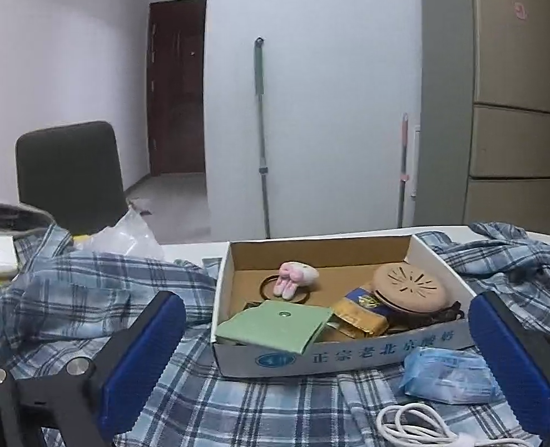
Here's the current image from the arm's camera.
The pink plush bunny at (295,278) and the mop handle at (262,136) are 111.4 centimeters apart.
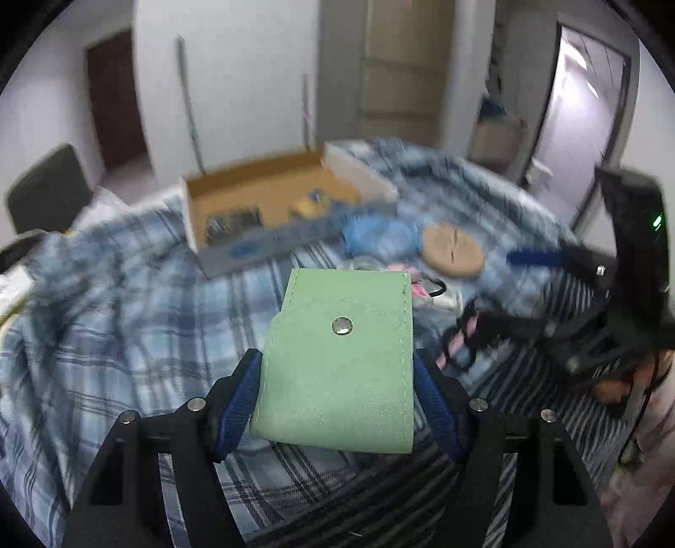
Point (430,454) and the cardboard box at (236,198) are 36.6 centimeters apart.
